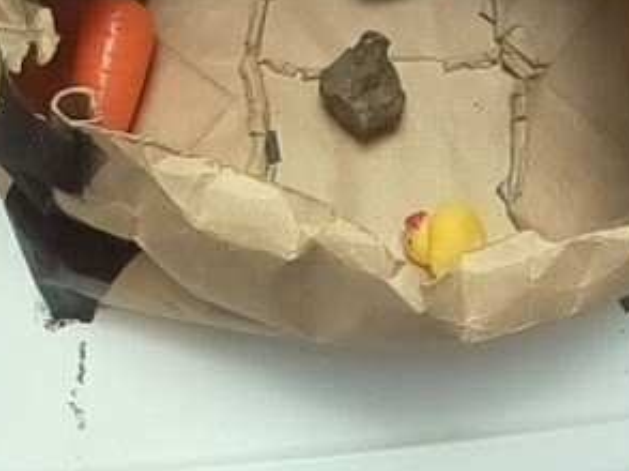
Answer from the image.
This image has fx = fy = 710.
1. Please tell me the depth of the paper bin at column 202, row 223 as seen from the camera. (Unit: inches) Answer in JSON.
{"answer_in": 8}
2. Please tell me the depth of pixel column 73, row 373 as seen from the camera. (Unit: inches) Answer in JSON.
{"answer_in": 11}
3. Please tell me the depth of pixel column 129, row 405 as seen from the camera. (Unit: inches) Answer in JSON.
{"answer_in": 11}
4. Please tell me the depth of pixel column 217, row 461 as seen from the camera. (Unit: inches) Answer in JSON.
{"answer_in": 11}
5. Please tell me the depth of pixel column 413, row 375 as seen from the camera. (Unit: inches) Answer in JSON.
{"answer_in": 11}
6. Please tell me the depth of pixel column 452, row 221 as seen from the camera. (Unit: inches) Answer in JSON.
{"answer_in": 11}
